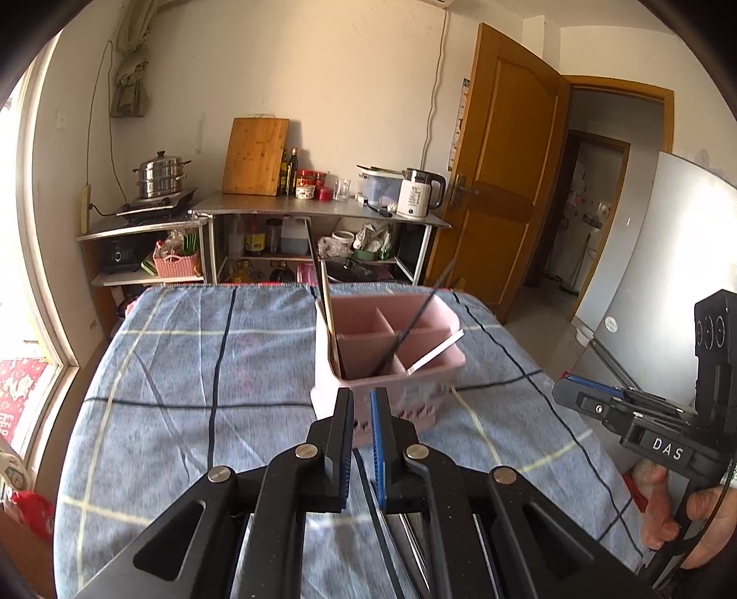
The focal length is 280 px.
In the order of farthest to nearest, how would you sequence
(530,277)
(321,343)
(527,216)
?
(530,277) → (527,216) → (321,343)

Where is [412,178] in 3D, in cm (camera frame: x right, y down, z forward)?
(21.5, -66.6, 117.6)

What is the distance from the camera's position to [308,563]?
0.597ft

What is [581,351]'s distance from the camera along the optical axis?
197.2 cm

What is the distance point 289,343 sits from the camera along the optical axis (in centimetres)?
42.8

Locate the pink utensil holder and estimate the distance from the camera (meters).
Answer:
(406, 392), 0.278 meters

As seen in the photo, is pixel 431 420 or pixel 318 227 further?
pixel 318 227

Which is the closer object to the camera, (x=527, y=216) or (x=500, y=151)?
(x=500, y=151)

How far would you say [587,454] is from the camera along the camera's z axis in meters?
0.30

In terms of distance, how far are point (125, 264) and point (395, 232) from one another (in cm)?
154.4

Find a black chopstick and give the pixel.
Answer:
[415,318]

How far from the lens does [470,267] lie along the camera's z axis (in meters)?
1.64

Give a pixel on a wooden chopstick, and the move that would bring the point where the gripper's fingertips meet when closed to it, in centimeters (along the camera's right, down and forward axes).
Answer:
(330, 314), offset (-3.1, -4.2, 11.8)

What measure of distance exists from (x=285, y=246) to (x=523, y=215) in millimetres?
1468

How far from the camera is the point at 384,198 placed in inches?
54.67

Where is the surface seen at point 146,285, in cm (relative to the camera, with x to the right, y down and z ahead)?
(-114.3, -19.2, 115.0)

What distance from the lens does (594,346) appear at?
802mm

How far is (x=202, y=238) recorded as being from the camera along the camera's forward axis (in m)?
1.03

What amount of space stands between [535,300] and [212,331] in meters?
3.06

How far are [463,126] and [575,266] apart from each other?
123.70 inches

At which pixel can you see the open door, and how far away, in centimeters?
[502, 184], 134.5 centimeters
